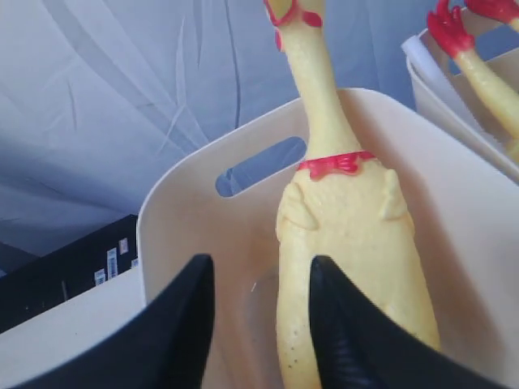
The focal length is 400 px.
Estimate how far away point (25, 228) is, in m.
0.70
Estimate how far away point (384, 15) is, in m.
0.49
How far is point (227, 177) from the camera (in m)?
0.54
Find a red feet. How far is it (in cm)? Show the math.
Position in the image: (448, 32)
Edges: (432, 36), (461, 21)
Apparent size = sqrt((461 - 432)**2 + (36 - 21)**2) = 33 px
True size ~ 2.1 cm
Distance from the camera = focal length * true size / apparent size = 400 * 2.1 / 33 = 25.5 cm
